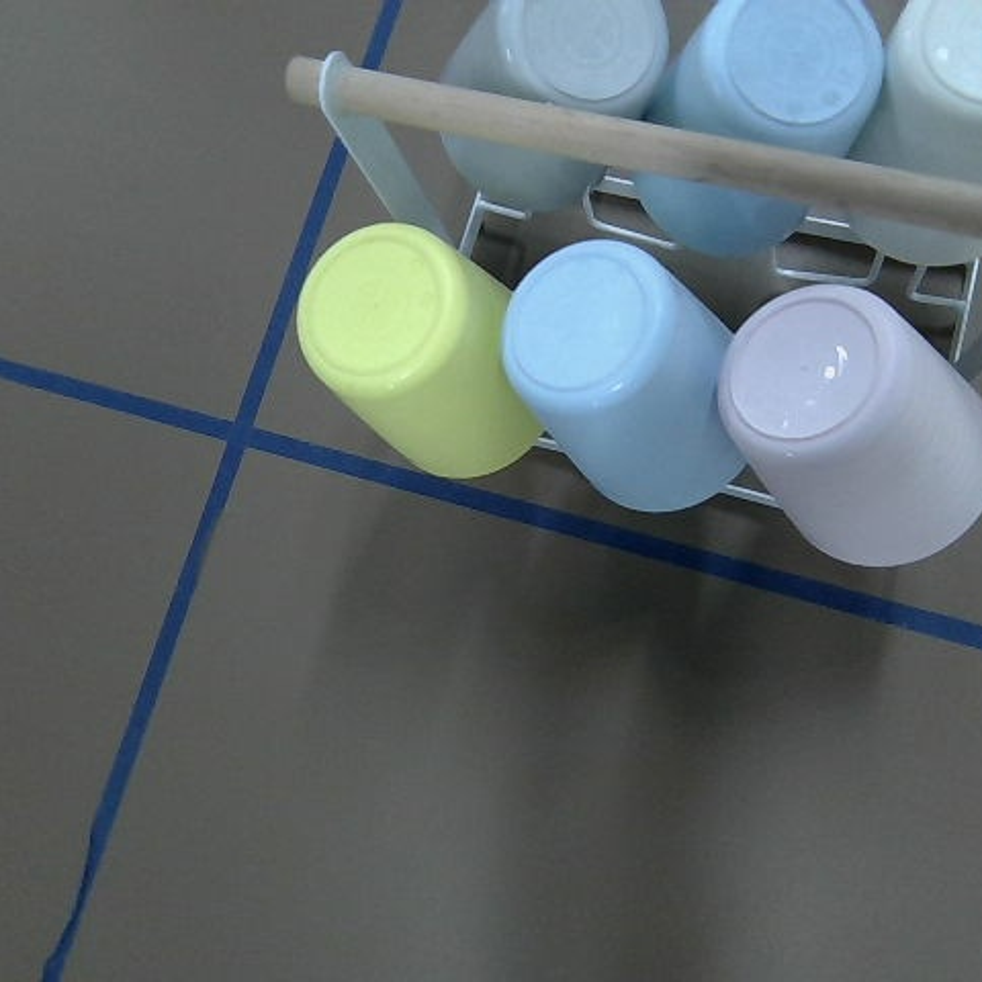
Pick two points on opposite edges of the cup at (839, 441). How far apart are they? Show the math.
True size ~ 6.3 cm
Edge pixels: (778, 502), (932, 349)
Apparent size = sqrt((932 - 778)**2 + (502 - 349)**2) = 217 px
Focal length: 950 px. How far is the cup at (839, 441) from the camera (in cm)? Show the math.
Distance = focal length * true size / apparent size = 950 * 6.3 / 217 = 27.6 cm
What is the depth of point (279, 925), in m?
0.415
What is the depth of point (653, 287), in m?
0.275
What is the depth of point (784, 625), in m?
0.408
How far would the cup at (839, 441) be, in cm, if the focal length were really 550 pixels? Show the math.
Distance = focal length * true size / apparent size = 550 * 6.3 / 217 = 16.0 cm
